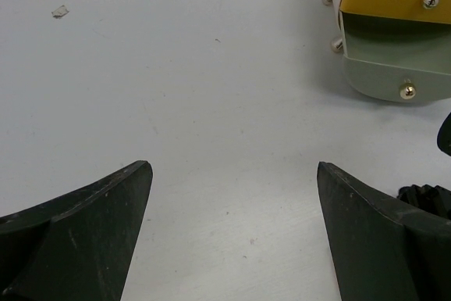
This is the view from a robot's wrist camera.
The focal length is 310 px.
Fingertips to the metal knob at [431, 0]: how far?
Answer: Looks like 0.432 metres.
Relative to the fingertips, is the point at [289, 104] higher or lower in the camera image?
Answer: The point at [289, 104] is higher in the camera image.
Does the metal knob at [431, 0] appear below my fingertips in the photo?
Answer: No.
